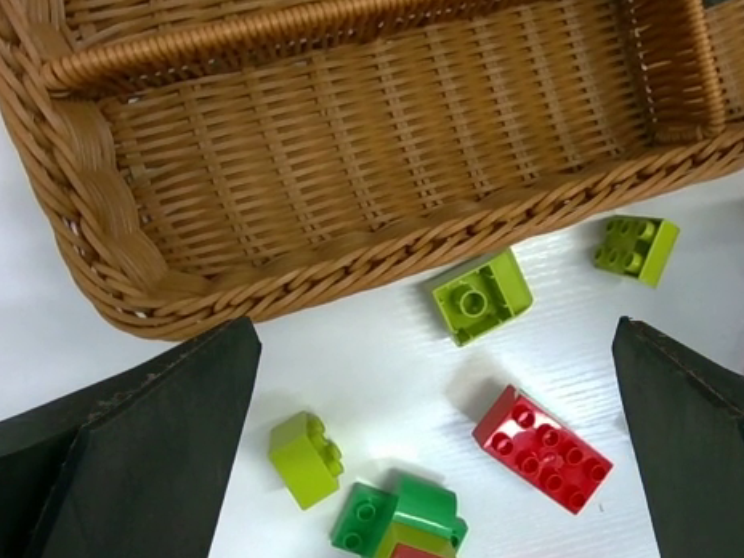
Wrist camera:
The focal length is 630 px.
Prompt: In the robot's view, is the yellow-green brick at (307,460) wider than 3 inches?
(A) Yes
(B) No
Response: B

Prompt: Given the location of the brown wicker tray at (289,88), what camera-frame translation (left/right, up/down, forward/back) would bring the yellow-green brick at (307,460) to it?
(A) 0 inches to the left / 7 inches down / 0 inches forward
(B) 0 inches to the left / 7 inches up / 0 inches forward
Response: B

